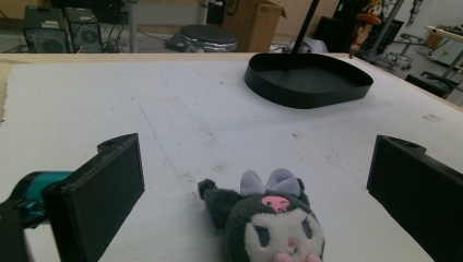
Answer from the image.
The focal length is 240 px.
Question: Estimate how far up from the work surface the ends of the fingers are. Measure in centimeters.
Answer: 11

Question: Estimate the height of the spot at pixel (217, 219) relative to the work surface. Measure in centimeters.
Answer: 3

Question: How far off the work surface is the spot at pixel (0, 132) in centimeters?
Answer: 0

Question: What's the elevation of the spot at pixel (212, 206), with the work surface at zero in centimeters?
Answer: 3

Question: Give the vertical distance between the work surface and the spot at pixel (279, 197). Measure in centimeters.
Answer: 5

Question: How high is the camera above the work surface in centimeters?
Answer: 18

